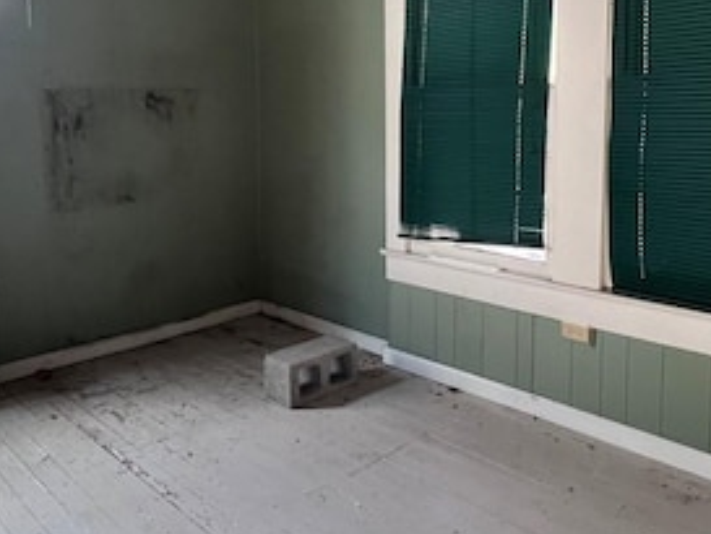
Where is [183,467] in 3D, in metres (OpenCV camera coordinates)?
(-0.67, 0.75, 2.73)

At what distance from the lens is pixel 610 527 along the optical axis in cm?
232

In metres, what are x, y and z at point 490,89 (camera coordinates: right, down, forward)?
(0.64, -0.85, 2.99)

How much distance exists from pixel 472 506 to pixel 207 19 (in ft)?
10.3

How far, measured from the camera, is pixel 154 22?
377cm

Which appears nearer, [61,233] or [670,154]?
[670,154]

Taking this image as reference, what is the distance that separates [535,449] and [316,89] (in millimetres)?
2338

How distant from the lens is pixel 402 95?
3.35 m

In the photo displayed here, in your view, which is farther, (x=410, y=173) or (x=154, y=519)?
(x=410, y=173)

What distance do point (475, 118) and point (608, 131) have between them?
683mm

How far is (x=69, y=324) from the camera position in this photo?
3776 mm

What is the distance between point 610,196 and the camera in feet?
8.69

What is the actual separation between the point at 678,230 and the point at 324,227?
213cm

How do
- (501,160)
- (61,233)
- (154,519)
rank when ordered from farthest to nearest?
1. (61,233)
2. (501,160)
3. (154,519)

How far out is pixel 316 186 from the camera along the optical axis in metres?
4.08

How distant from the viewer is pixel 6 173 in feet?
11.2

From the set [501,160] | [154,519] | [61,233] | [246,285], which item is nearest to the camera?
[154,519]

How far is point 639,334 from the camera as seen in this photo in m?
2.66

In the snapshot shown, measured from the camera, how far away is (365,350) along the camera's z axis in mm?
3916

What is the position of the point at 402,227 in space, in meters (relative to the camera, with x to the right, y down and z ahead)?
(0.25, -0.24, 3.52)

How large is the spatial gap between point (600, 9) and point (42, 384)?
127 inches

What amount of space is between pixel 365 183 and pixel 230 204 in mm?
1084

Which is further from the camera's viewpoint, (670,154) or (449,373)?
(449,373)
